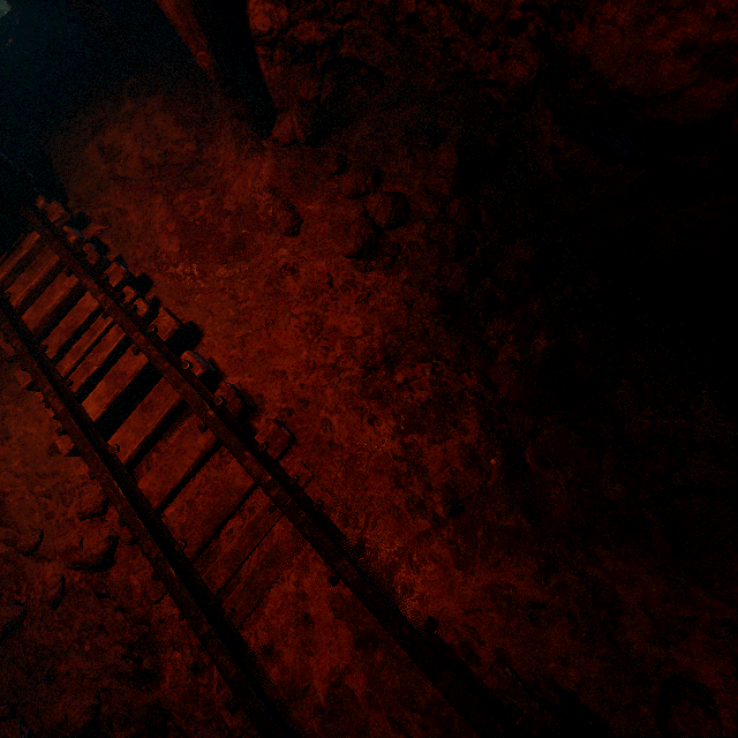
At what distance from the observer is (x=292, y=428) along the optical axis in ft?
7.15

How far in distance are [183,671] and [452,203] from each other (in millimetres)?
3008

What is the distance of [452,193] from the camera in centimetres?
227

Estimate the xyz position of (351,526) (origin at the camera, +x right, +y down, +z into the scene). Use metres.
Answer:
(-0.09, 0.79, 1.85)

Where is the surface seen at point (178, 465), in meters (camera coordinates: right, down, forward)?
(-1.16, 0.58, 2.24)

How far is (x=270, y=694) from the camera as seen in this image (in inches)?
68.2

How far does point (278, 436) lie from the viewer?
2.11 meters

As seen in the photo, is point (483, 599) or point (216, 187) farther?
point (216, 187)

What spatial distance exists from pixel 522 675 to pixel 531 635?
6.2 inches

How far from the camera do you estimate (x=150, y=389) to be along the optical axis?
2.77 metres

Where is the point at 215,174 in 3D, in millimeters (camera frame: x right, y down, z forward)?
(-1375, -1736, 3297)

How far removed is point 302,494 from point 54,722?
71.4 inches

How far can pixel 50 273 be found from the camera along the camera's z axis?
3.18 metres

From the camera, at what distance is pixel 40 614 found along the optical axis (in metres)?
2.41

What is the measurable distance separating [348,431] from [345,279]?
41.4 inches

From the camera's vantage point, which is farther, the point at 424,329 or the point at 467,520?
the point at 424,329

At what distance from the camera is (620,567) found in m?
1.67

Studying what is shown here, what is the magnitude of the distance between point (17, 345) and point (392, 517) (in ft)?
10.2

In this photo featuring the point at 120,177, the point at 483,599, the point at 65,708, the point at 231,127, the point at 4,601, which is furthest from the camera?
the point at 120,177

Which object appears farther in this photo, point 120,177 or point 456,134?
point 120,177

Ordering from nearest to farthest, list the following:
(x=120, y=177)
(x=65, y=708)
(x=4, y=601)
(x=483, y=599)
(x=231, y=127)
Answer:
(x=483, y=599), (x=65, y=708), (x=4, y=601), (x=231, y=127), (x=120, y=177)

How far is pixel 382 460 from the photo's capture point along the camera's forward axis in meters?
1.94

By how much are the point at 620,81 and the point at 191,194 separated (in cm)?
313
